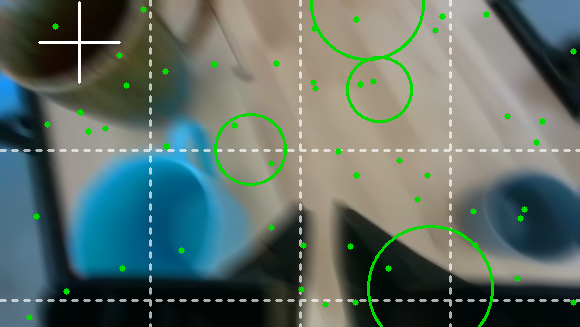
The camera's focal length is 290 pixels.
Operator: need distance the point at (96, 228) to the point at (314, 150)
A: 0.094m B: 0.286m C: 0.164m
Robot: B: 0.286m
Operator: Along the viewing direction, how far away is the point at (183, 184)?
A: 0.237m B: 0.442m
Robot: A: 0.237m
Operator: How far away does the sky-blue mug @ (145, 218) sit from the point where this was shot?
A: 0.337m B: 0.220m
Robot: B: 0.220m
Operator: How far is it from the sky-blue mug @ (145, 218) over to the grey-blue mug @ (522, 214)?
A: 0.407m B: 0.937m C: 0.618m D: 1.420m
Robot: A: 0.407m
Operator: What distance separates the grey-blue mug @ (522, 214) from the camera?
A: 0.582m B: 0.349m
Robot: B: 0.349m
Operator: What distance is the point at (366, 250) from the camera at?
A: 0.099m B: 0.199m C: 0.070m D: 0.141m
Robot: C: 0.070m
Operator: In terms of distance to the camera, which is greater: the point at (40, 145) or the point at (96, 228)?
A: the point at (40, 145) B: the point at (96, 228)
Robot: A: the point at (40, 145)
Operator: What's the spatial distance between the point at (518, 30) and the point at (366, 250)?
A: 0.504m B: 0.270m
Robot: A: 0.504m
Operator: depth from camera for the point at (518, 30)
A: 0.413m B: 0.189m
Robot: A: 0.413m
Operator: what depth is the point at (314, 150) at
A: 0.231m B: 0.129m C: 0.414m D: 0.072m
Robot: C: 0.414m
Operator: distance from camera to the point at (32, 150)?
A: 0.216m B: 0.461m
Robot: B: 0.461m
